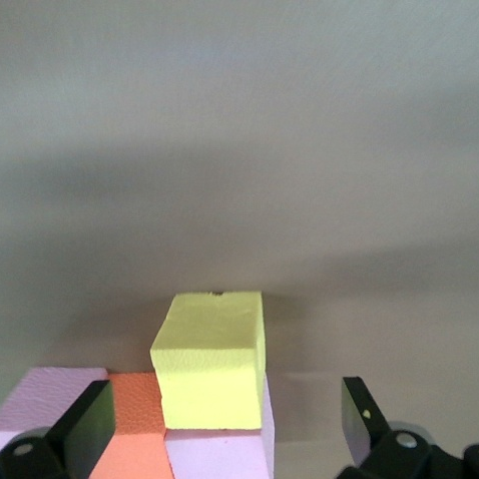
**If you traced a finger across the picture starting from its right side, would it hit the purple block at pixel (44, 395) after the yellow block at pixel (208, 348)?**
Yes.

**Viewing this photo on a small screen that starts at the top and scrolls down, which of the pink block at pixel (202, 455) or the yellow block at pixel (208, 348) comes into view last?**
The pink block.

**As a diptych made by cutting this image in two, which panel shows the purple block at pixel (44, 395), right or left?**
Left.

**Reading the image from its top edge downward, does the yellow block at pixel (208, 348) come after the pink block at pixel (202, 455)?**
No.

